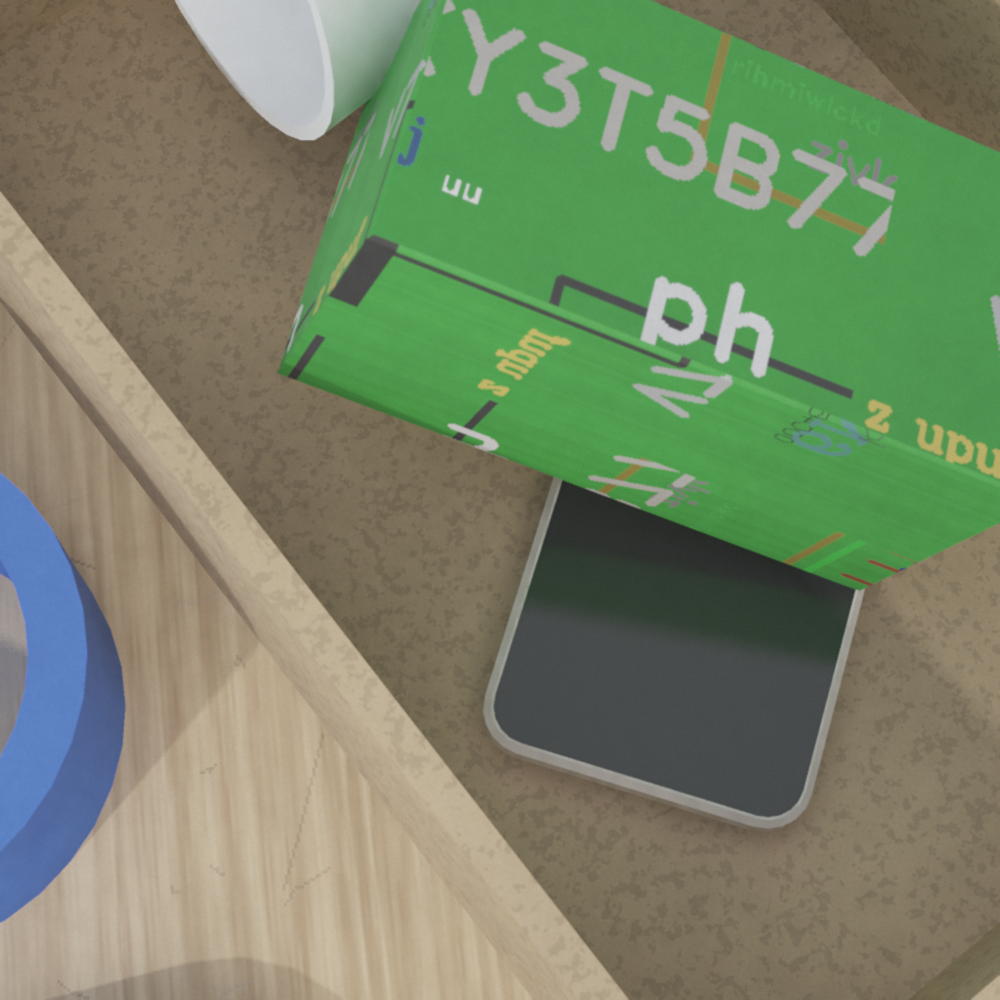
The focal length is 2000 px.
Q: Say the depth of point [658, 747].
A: About 40.7 centimetres from the camera.
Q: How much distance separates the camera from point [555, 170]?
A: I'd say 34.0 centimetres.
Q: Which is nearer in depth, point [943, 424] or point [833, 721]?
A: Point [943, 424] is nearer the lens.
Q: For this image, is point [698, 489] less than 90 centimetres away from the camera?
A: Yes
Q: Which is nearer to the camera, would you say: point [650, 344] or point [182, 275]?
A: I'd say point [650, 344].
